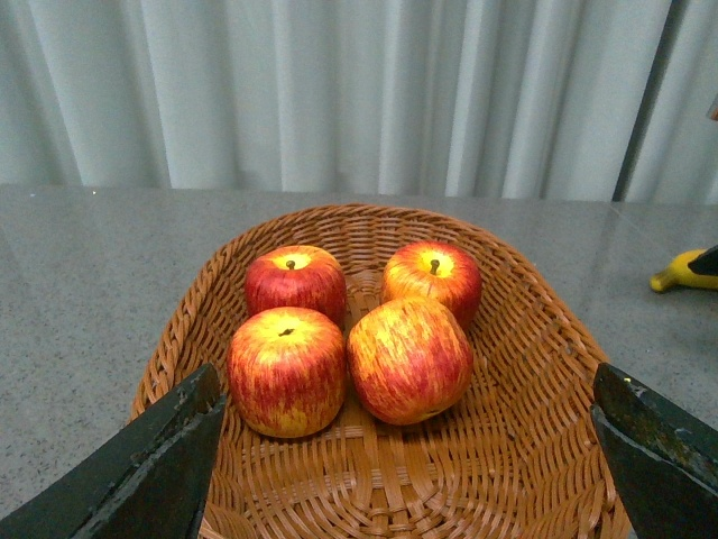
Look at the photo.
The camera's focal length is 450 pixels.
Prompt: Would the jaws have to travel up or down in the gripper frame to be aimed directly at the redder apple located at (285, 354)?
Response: down

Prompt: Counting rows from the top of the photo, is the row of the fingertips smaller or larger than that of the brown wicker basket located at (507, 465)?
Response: smaller

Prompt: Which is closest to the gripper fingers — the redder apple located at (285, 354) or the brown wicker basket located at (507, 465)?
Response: the redder apple

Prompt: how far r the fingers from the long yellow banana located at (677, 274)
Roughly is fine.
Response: 44 cm

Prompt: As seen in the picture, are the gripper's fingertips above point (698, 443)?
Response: yes

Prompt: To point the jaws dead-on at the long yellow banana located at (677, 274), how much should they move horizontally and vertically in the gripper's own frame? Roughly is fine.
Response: right: 29 cm, down: 14 cm

